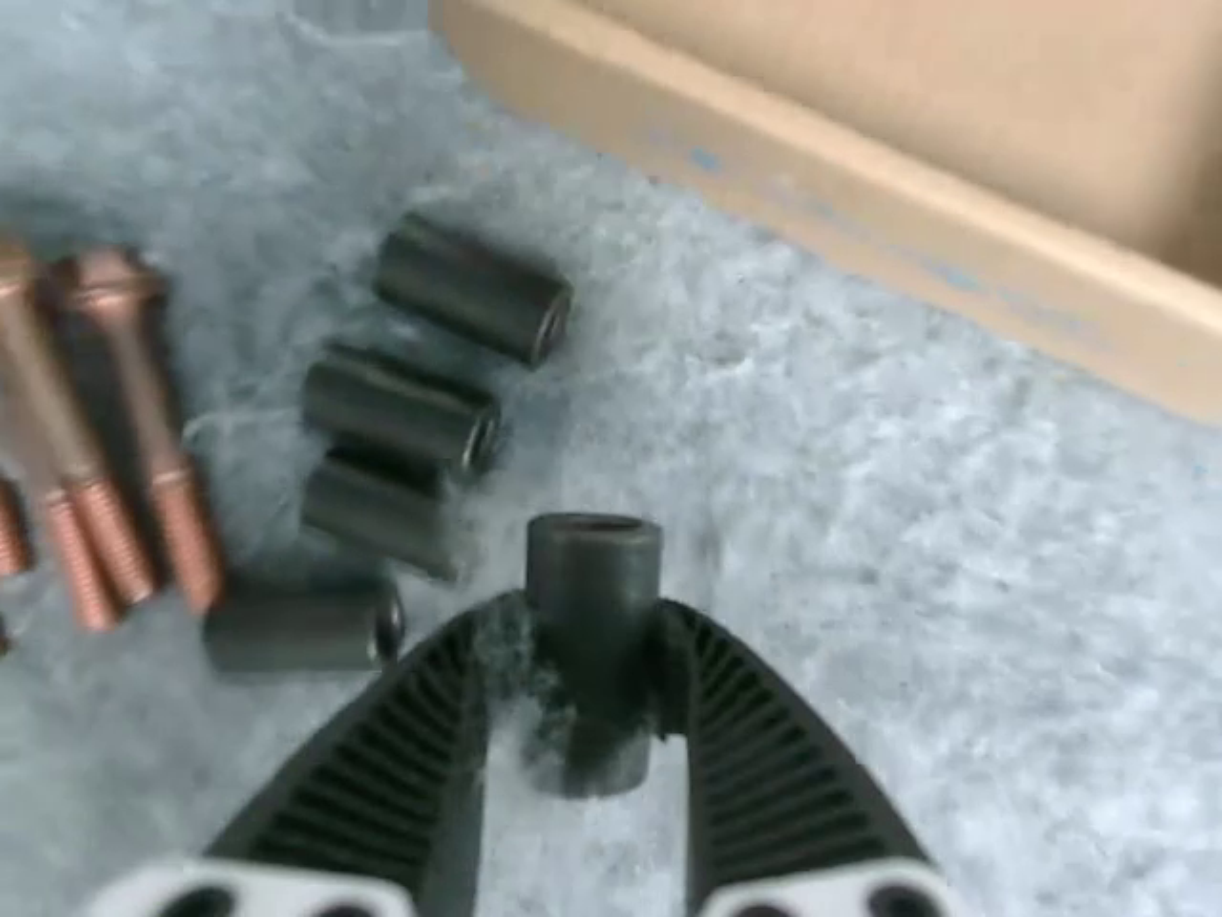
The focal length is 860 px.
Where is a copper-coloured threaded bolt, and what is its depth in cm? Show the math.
Location: (111, 287)
Edges: (99, 250), (222, 573)
Apparent size = √((222 − 99)² + (573 − 250)²) = 346 px
Physical size ≈ 6.7 cm
Distance from the camera = focal length × physical size ÷ apparent size = 860 × 6.7 ÷ 346 = 16.7 cm
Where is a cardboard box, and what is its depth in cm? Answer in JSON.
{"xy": [1003, 161], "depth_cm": 16.5}
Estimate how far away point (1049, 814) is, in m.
0.172
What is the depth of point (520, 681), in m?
0.114
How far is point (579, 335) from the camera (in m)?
0.173
